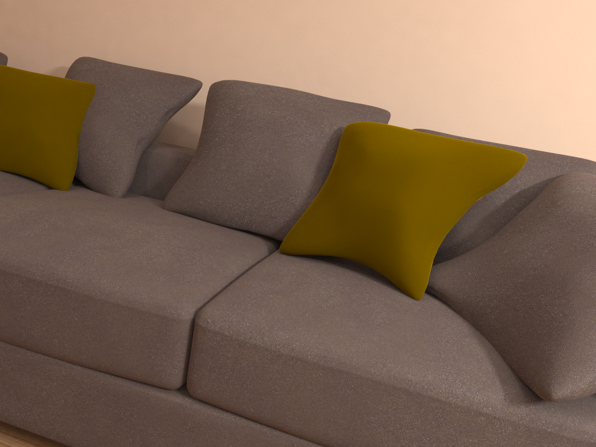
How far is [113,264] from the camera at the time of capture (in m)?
1.38

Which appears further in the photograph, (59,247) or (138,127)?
(138,127)

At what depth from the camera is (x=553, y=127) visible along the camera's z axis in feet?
7.47

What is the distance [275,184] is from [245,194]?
0.12 meters

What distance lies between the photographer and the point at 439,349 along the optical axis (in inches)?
48.2

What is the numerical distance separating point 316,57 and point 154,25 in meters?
0.87

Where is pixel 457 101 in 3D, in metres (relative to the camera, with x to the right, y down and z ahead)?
(0.73, -0.56, 2.35)

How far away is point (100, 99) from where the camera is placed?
2223 mm

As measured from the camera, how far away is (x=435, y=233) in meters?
1.52

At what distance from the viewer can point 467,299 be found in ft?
4.61

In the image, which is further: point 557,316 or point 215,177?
point 215,177

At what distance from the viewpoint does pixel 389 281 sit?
160cm

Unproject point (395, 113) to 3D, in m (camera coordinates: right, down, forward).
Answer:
(0.46, -0.52, 2.43)

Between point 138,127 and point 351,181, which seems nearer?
point 351,181

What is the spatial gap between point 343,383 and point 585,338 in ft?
1.69

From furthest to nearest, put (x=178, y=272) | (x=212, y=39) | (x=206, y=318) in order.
(x=212, y=39), (x=178, y=272), (x=206, y=318)

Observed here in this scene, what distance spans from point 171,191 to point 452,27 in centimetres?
143

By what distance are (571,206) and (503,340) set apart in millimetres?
420

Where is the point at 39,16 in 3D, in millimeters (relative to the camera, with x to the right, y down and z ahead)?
(-1403, -1128, 2806)

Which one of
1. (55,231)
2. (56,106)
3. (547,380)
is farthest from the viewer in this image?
(56,106)

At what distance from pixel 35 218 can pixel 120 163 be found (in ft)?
1.99

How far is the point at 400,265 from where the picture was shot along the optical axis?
4.93ft

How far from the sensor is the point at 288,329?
1.22 m
